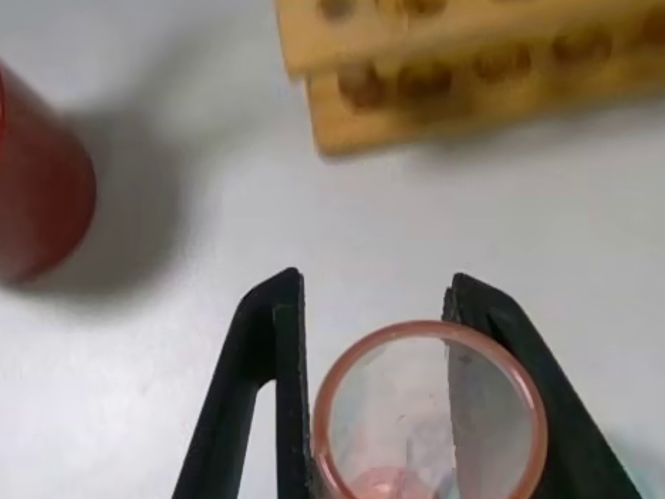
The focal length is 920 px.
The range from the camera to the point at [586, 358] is 335 mm.
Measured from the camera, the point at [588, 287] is 341 mm away.
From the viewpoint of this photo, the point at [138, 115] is 387 mm away.
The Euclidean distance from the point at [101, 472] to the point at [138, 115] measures 147 mm.
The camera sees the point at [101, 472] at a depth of 353 mm.
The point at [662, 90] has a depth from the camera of 354 mm.
